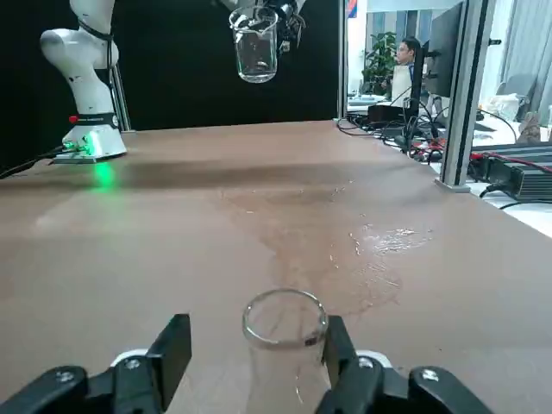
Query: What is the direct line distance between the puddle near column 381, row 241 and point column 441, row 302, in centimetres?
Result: 14.8 cm
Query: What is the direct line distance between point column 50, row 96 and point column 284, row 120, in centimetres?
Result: 106.1 cm
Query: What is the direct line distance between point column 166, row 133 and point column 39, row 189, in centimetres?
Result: 86.8 cm
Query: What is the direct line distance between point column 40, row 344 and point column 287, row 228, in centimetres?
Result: 35.2 cm
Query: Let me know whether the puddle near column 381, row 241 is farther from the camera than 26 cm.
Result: Yes
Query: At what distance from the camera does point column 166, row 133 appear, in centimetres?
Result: 163.6 cm
